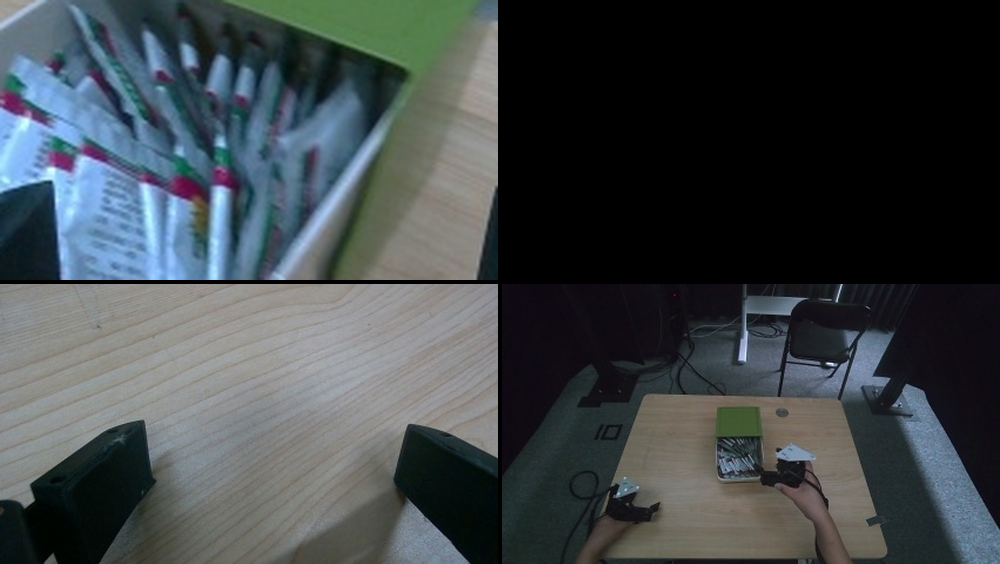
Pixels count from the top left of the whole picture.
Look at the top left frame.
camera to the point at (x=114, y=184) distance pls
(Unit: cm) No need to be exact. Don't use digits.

eighteen centimetres

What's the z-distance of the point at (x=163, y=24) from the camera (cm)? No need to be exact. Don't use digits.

twenty-six centimetres

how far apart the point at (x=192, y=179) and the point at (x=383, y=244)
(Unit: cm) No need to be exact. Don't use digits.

twelve centimetres

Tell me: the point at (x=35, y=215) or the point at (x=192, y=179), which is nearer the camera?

the point at (x=35, y=215)

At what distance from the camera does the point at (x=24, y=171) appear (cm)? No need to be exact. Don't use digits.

nineteen centimetres

